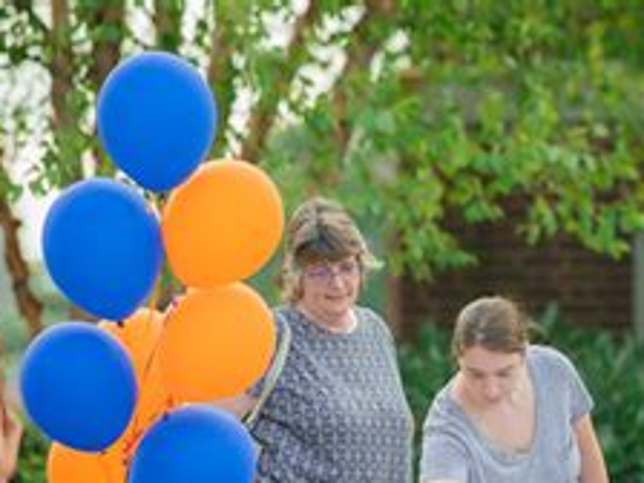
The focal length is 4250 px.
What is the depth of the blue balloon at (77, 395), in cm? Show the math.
Edges: (77, 321), (77, 451)
True size ~ 31.6 cm
Size in pixels = 451 - 321 = 130 px
Depth = focal length * true size / size in pixels = 4250 * 31.6 / 130 = 1033.1 cm
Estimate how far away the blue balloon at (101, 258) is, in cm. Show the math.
Edges: (103, 177), (103, 319)
True size ~ 34.9 cm
Size in pixels = 319 - 177 = 142 px
Depth = focal length * true size / size in pixels = 4250 * 34.9 / 142 = 1044.5 cm
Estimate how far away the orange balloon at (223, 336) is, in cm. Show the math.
Edges: (216, 287), (216, 401)
True size ~ 28.8 cm
Size in pixels = 401 - 287 = 114 px
Depth = focal length * true size / size in pixels = 4250 * 28.8 / 114 = 1073.7 cm
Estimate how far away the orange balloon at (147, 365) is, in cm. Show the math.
Edges: (138, 310), (147, 428)
True size ~ 30.6 cm
Size in pixels = sqrt((147 - 138)**2 + (428 - 310)**2) = 118 px
Depth = focal length * true size / size in pixels = 4250 * 30.6 / 118 = 1102.1 cm
